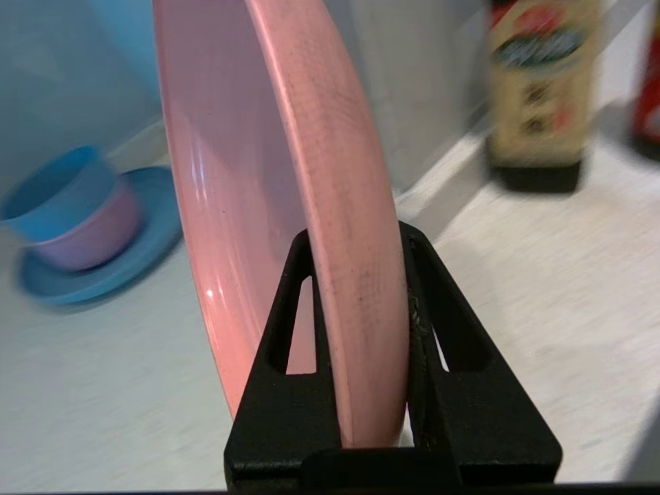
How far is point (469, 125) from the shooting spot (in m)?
0.365

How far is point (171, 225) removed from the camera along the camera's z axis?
1.535 feet

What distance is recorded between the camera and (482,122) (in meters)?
0.364

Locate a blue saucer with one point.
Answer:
(161,216)

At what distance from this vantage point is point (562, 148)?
31.5cm

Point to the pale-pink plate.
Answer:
(271,172)

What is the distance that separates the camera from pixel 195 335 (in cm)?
37.5

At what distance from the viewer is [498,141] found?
13.13 inches
